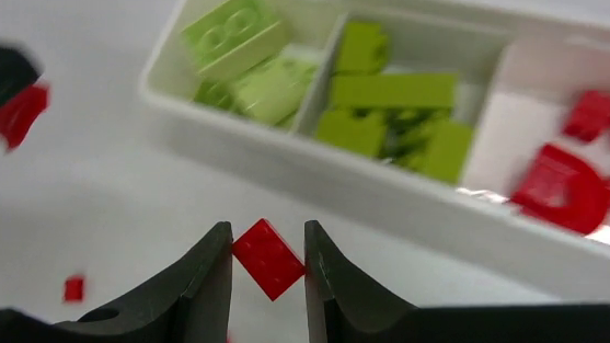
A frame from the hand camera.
Pick the tiny red brick seen at (262, 251) as your reference: is the white tray seen at (525, 63) to the left or to the right in the frame?
right
Toward the white tray seen at (525, 63): does the tiny red brick seen at (262, 251) go closer to the camera or farther from the camera?
farther
Which direction on screen, down or up, brings the tiny red brick seen at (262, 251) to the white tray seen at (525, 63)?
up
